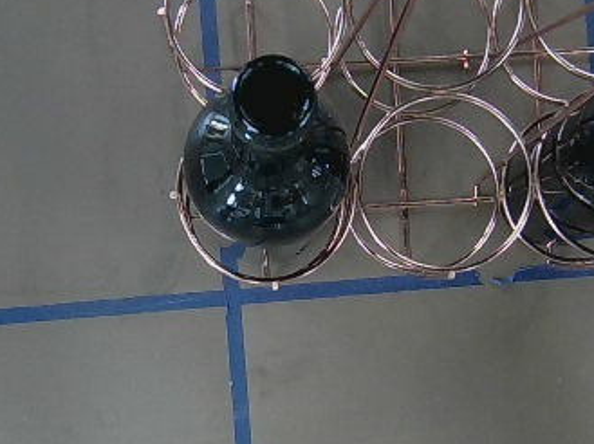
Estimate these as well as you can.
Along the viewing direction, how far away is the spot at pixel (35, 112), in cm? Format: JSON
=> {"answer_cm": 51.3}
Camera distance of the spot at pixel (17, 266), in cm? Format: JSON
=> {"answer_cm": 50.5}
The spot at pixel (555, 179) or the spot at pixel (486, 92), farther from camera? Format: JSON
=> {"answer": "spot at pixel (486, 92)"}
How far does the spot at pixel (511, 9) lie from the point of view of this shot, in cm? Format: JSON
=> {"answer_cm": 53.2}
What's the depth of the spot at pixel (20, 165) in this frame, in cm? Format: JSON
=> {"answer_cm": 51.0}
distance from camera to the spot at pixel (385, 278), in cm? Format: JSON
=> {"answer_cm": 51.4}
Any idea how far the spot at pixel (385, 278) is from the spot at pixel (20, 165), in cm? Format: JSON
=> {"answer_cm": 23.3}
